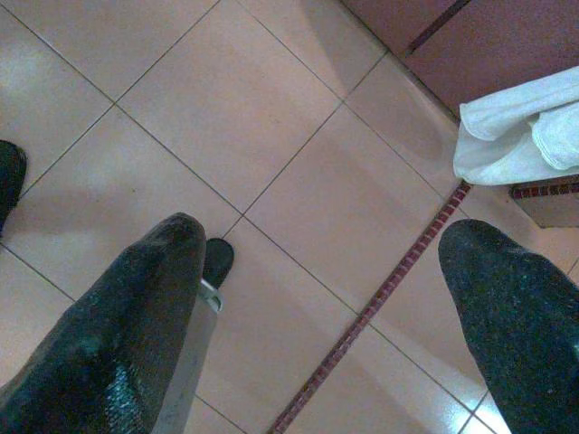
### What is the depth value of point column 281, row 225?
Approximately 674 mm.

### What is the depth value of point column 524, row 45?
Approximately 504 mm.

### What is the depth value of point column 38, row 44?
Approximately 603 mm.

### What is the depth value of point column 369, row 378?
Approximately 697 mm.

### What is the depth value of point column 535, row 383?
Approximately 65 mm.

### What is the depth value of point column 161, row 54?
Approximately 639 mm.

